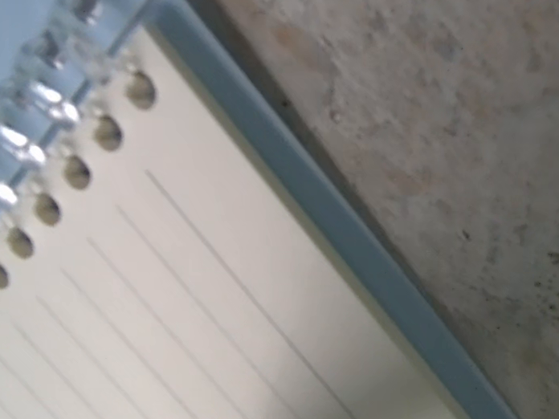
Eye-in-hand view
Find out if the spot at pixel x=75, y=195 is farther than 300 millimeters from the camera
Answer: no
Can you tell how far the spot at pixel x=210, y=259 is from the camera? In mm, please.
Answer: 99 millimeters
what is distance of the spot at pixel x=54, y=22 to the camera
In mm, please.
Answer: 96 millimeters
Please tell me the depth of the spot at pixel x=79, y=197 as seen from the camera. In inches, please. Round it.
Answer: 4 inches
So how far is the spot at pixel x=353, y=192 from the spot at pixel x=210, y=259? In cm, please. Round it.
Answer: 3 centimeters
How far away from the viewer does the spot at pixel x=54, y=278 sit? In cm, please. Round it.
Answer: 11 centimeters
